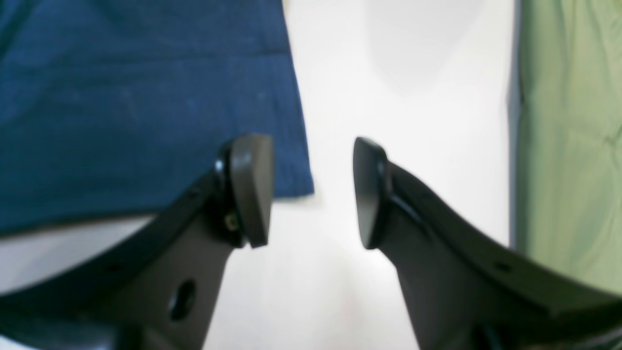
sensor-to-spot at pixel (x=194, y=19) distance (cm): 19.7
range to the spot at pixel (x=502, y=125) (cm): 25.5
the spot at pixel (x=316, y=319) distance from viewpoint (cm): 18.4
